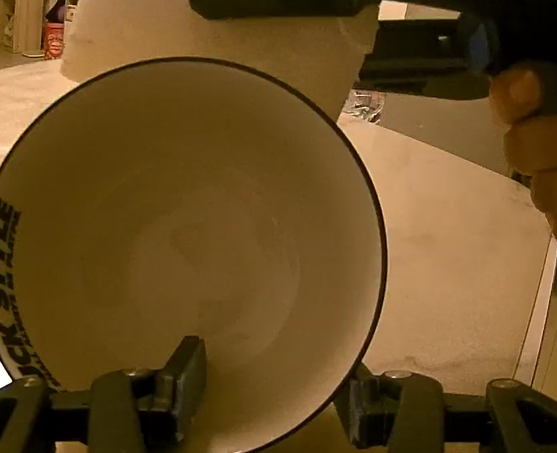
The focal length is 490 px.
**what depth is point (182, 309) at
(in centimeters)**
It's roughly 16.9 cm from the lens.

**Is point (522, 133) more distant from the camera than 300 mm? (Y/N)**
N

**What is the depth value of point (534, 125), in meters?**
Maybe 0.165 m.

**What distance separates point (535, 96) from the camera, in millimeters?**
Looks like 159 mm.

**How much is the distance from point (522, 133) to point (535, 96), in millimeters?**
It comes to 16 mm.

